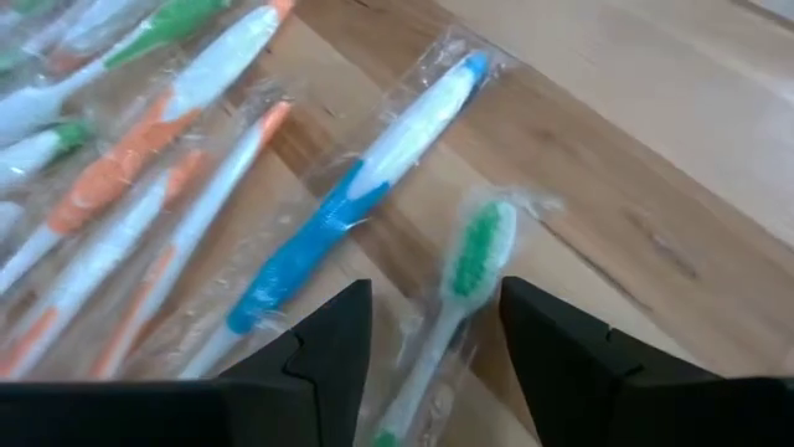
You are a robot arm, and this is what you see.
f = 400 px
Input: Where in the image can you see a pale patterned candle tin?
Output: no pale patterned candle tin in this image
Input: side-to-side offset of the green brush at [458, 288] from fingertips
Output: 0.004 m to the right
